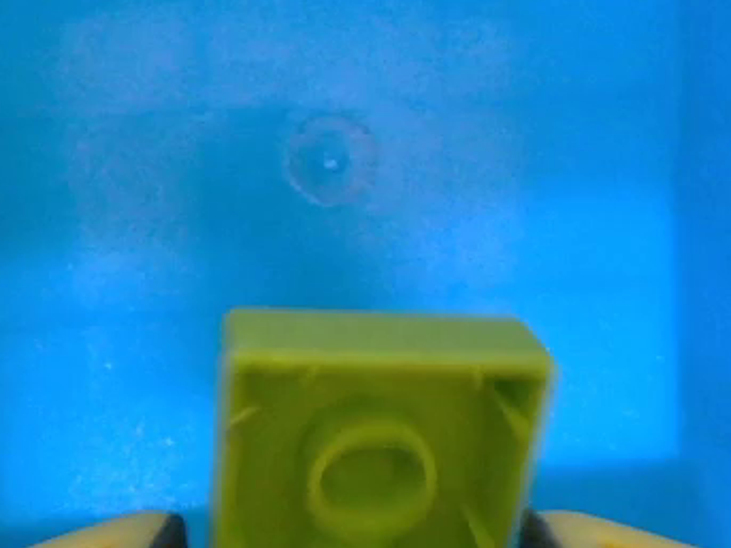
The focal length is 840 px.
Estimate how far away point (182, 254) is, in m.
0.143
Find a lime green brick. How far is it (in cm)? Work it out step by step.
Position in the image: (367, 517)
Edge pixels: (214, 524), (509, 544)
Apparent size = √((509 − 214)² + (544 − 524)²) = 296 px
Real size ≈ 3.2 cm
Depth = focal length × real size / apparent size = 840 × 3.2 / 296 = 9.1 cm
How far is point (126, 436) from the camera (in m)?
0.145
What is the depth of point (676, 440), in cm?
15.2
